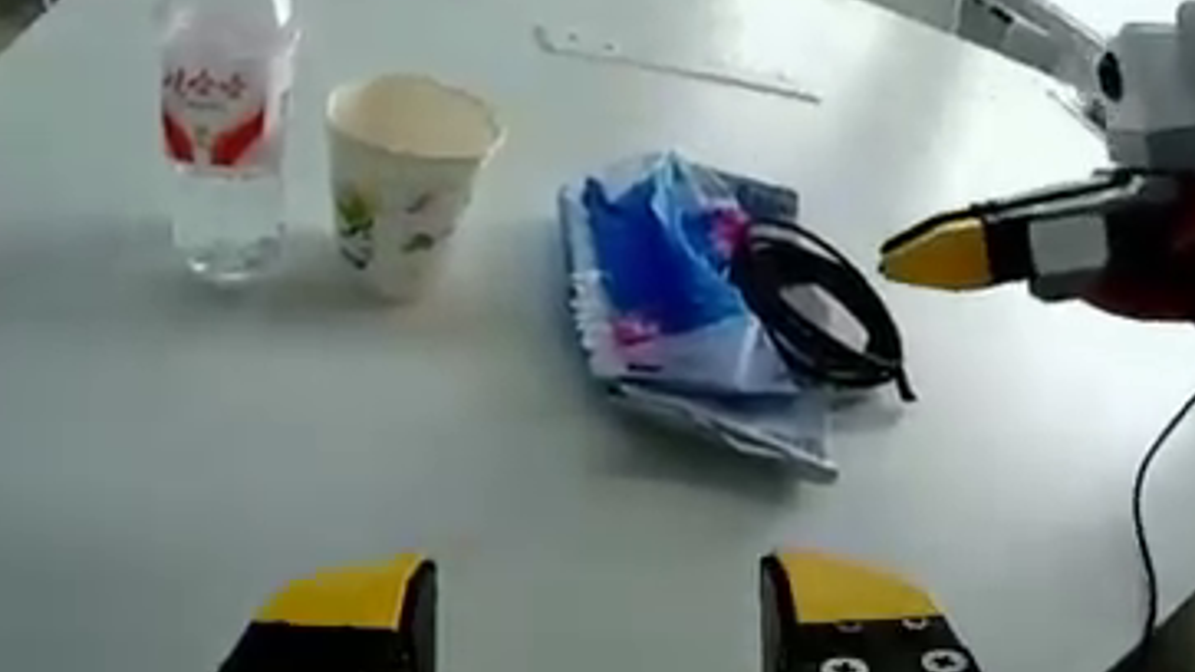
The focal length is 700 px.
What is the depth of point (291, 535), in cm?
20.0
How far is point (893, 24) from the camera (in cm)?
118.8
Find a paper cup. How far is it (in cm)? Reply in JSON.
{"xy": [393, 163], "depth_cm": 25.0}
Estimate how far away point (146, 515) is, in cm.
18.4
